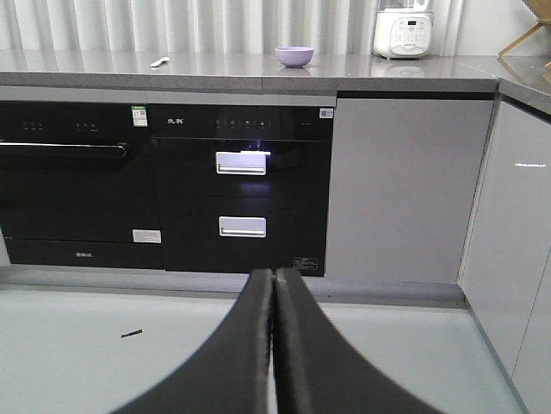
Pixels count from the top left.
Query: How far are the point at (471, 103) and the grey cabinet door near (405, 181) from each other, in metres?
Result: 0.296 metres
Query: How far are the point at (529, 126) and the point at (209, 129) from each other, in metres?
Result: 0.891 metres
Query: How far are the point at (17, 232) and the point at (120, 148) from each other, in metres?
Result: 0.553 metres
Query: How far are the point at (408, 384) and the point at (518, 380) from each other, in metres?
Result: 0.306 metres
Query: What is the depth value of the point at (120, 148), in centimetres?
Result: 138.2 centimetres
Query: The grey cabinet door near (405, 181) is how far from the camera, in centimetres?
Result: 138.0 centimetres
